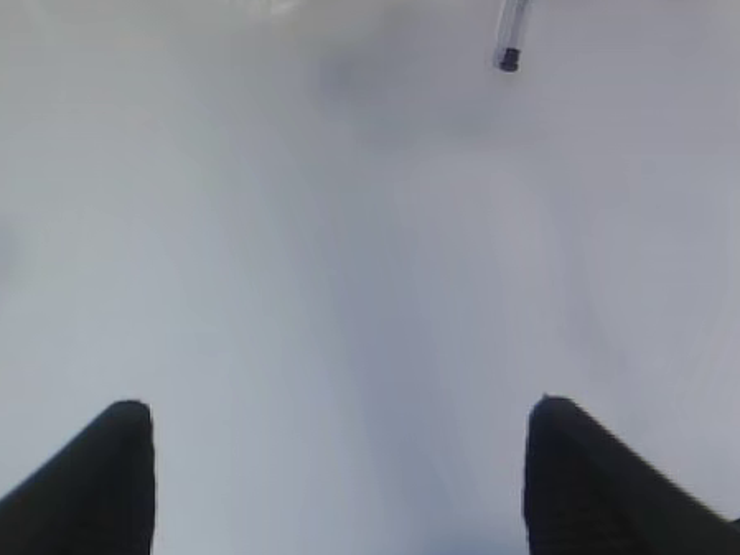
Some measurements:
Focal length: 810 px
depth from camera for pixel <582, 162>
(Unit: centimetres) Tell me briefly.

Looks like 38.5cm.

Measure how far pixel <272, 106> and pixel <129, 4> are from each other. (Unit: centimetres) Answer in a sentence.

It's about 7.9cm.

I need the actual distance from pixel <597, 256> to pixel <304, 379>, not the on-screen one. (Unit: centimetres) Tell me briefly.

14.7cm or so.

